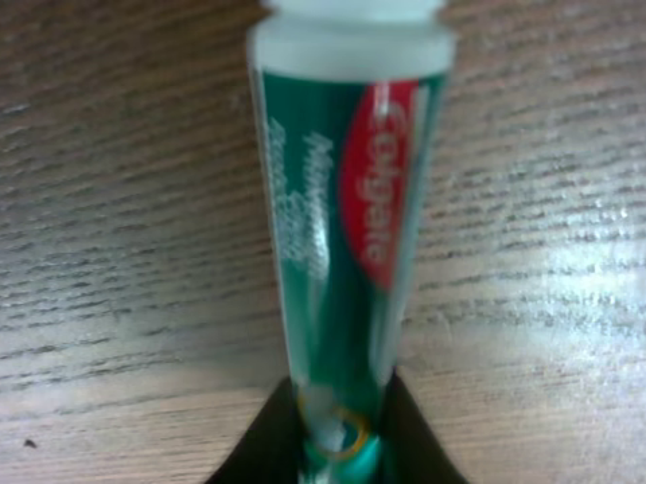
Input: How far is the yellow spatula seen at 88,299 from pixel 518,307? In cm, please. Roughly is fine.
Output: I'd need a view that shows the yellow spatula, and this one doesn't.
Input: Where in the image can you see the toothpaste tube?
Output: 346,202
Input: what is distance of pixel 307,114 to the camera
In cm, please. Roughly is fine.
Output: 6 centimeters.
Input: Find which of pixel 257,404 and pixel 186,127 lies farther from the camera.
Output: Pixel 257,404.
